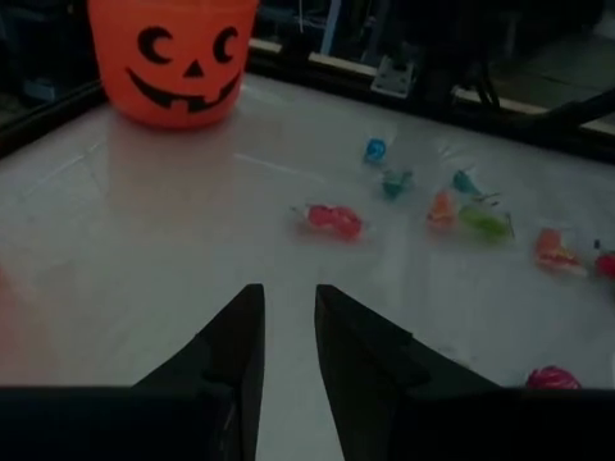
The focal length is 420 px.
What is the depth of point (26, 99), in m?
2.216
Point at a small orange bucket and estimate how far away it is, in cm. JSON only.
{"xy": [169, 42], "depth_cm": 36.2}
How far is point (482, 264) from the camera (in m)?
0.334
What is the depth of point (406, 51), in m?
0.597
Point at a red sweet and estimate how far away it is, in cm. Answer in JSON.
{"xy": [551, 377], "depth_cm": 23.6}
